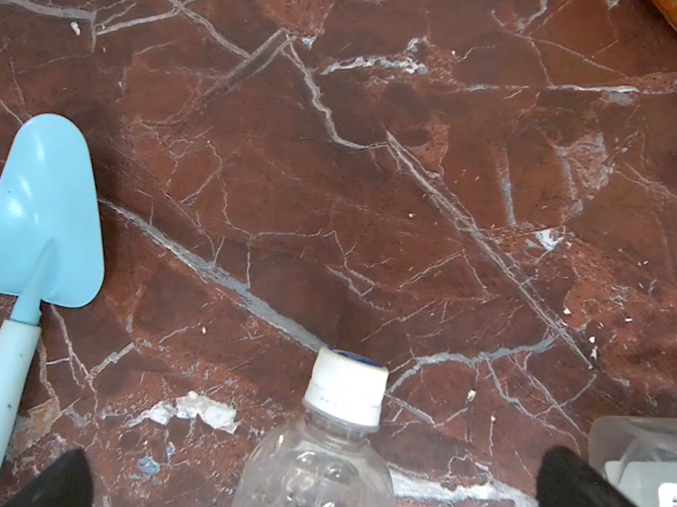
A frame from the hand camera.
Were the light blue trowel swapped with the white cap at x=346, y=384, would the light blue trowel move toward the right side of the frame?
yes
Suppose the image is mirrored across its vertical midline. Is the light blue trowel then right or left of centre?
right
